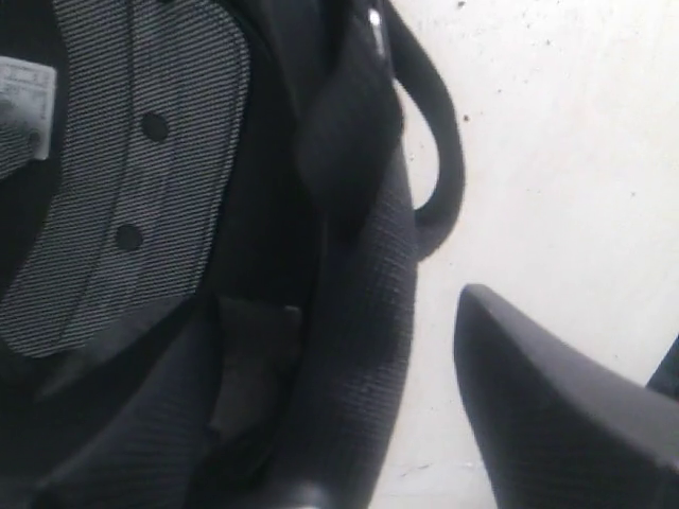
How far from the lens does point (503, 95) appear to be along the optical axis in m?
0.255

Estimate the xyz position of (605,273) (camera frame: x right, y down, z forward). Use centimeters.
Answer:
(12.7, 2.0, 25.0)

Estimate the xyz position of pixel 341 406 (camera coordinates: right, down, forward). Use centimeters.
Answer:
(0.1, 3.4, 10.1)

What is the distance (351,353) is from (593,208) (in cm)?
19.5

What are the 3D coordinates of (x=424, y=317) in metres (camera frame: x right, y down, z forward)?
(0.043, 0.042, 0.255)

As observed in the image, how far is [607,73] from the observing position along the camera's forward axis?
25.3cm

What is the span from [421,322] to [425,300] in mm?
11

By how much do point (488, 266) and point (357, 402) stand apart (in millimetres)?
168

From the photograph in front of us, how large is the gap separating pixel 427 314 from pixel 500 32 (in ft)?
0.466

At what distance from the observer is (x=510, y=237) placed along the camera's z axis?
25.3 cm

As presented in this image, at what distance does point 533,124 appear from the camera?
0.254 m

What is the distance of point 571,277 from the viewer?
9.90 inches

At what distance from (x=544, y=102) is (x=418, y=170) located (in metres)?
0.068

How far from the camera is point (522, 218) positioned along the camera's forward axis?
0.253 m

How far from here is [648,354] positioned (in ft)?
0.819

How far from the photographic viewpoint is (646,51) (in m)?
0.252

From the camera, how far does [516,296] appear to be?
0.252 m
